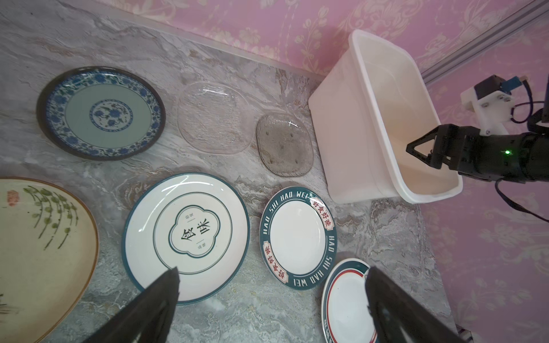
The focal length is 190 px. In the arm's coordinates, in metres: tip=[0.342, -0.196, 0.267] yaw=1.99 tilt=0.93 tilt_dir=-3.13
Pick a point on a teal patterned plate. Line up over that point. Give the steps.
Teal patterned plate: at (101, 113)
Where the gripper would land: (198, 255)
Gap right in the image ~ -0.169 m
Gap up in the image ~ 0.196 m
Image right, in the arm's axes = (cos(yaw), sin(yaw)) = (cos(1.99), sin(1.99)) = (-0.407, 0.913)
Image up, in the arm's axes = (-sin(yaw), cos(yaw)) = (-0.913, -0.407)
Move = gap right * image right + gap up * image up = -0.169 * (-0.407, 0.913) + 0.196 * (-0.913, -0.407) = (-0.110, -0.234) m
Goal = tip + move = (0.342, -0.196) + (-0.110, -0.234) = (0.232, -0.430) m
Length of the move = sqrt((-0.110)**2 + (-0.234)**2) = 0.259 m
Lined up before moving (within 0.02 m)? 0.259 >= 0.02, so no
